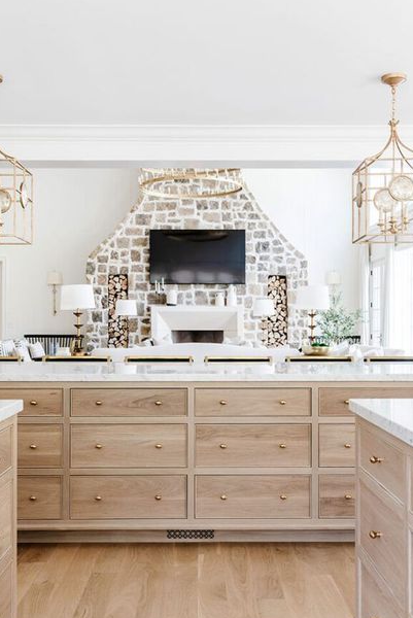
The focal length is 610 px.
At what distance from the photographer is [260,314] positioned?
10014mm

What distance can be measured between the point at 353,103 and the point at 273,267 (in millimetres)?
6767

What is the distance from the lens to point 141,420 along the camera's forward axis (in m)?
3.32

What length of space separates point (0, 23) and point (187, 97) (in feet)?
4.35

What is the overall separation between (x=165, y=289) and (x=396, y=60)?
7625 mm

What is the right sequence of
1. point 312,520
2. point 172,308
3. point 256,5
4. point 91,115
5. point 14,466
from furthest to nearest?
point 172,308, point 91,115, point 312,520, point 256,5, point 14,466

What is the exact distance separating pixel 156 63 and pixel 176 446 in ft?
6.99

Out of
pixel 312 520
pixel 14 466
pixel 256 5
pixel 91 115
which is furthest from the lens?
pixel 91 115

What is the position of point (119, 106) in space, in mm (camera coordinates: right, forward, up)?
(-581, 4129, 1356)

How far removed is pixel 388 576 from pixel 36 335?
9.62 meters

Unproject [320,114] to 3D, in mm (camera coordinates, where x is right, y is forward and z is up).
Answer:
(800, 4344, 1359)

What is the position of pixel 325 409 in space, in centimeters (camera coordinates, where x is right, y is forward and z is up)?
(65, 335, -55)

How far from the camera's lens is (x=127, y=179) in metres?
11.3

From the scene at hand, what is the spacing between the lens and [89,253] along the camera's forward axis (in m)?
11.2

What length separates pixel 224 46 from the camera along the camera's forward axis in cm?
325

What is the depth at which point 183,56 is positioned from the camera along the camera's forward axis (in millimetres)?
3354

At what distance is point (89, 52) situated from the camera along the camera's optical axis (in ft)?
10.8

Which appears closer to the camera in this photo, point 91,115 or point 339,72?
point 339,72

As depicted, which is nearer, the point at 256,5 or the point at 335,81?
the point at 256,5

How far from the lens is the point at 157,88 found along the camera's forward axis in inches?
150

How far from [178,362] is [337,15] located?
2362 millimetres

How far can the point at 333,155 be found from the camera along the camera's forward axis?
4.68 metres

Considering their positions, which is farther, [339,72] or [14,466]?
[339,72]
